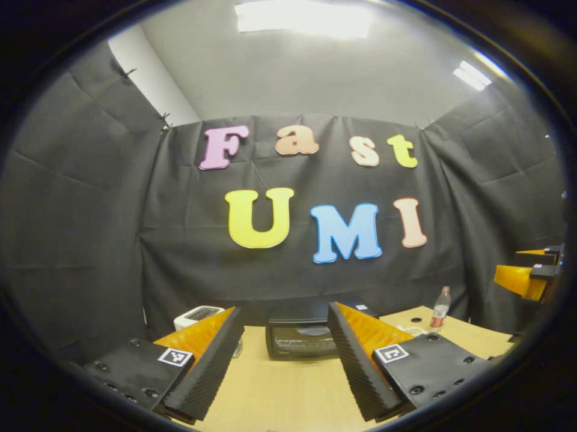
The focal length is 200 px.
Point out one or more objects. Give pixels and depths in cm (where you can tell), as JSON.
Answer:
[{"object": "wooden table", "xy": [279, 396]}, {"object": "black electric oven", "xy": [299, 339], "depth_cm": 49.8}, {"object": "bottle", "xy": [440, 309]}]

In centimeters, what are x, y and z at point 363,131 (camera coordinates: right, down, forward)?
(53.6, -67.9, 115.8)

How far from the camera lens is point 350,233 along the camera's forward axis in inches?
37.83

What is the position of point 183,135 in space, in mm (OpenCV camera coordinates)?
(-737, -657, 1100)

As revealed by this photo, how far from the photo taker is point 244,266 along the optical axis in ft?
2.932

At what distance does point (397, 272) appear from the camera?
890mm

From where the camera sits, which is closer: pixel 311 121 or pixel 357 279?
pixel 357 279

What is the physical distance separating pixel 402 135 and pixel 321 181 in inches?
34.14

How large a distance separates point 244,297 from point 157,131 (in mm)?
1401

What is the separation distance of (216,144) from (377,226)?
3.692 ft

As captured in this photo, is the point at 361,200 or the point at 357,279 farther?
the point at 361,200

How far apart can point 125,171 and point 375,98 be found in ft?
9.110

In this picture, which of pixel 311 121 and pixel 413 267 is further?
pixel 311 121

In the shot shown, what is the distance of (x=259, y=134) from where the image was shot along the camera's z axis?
1124mm

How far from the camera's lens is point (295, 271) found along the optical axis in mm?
901

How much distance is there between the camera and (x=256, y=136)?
3.670 ft

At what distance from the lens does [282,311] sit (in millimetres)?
603

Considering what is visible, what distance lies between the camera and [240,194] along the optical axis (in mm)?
1005
